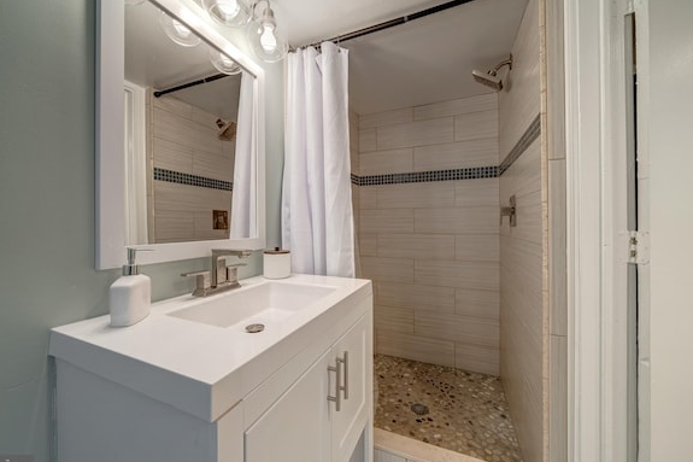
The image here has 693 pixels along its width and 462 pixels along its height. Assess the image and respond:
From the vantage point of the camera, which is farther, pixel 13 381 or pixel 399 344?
pixel 399 344

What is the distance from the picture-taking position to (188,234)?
2.91 feet

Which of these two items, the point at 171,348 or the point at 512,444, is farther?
the point at 512,444

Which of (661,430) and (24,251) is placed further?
(661,430)

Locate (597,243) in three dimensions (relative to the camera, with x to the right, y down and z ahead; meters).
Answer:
(0.68, 0.03, 0.76)

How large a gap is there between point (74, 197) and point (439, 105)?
2.20 metres

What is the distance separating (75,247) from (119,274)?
12 centimetres

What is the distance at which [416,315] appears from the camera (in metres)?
2.16

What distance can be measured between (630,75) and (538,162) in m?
0.34

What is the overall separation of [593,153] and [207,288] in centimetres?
120

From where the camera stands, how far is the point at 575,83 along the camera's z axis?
0.77m

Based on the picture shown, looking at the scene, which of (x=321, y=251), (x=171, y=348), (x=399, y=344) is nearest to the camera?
(x=171, y=348)

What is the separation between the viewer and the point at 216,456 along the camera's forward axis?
1.22ft

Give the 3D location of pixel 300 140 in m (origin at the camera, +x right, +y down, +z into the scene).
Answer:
(-0.23, -0.45, 1.29)

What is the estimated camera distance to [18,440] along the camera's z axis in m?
0.51

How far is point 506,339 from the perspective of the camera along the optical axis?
1.66 meters

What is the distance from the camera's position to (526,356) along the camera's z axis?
123 cm

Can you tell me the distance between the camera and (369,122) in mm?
2286

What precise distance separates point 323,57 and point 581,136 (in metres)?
1.10

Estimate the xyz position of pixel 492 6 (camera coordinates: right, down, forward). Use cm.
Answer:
(63, -97, 115)

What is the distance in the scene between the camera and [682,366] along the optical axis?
2.38 ft

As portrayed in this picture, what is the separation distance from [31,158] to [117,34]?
15.3 inches

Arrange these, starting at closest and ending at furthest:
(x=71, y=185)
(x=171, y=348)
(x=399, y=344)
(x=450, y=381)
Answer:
(x=171, y=348), (x=71, y=185), (x=450, y=381), (x=399, y=344)
